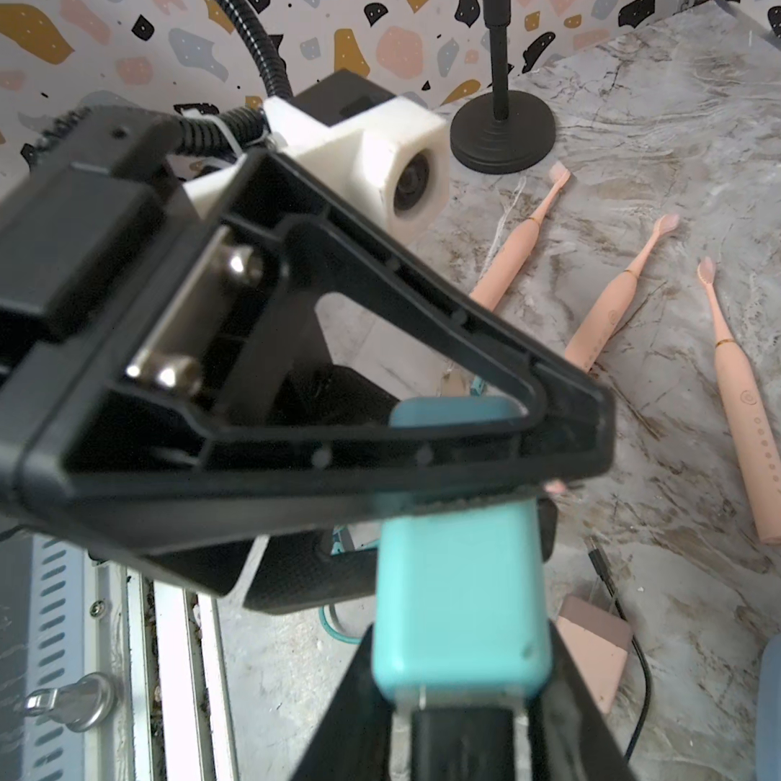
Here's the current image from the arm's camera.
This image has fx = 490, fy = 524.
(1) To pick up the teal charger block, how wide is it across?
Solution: 2.4 cm, roughly.
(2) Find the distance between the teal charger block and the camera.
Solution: About 6.7 cm.
